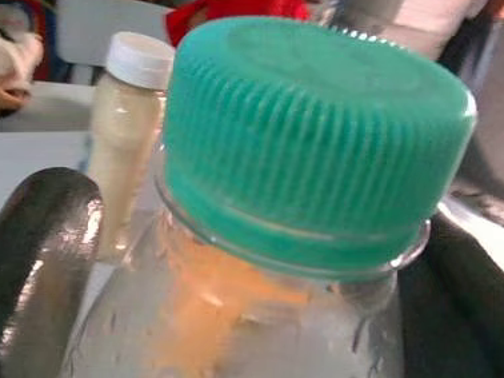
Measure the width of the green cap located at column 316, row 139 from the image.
34mm
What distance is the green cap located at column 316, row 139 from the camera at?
55mm
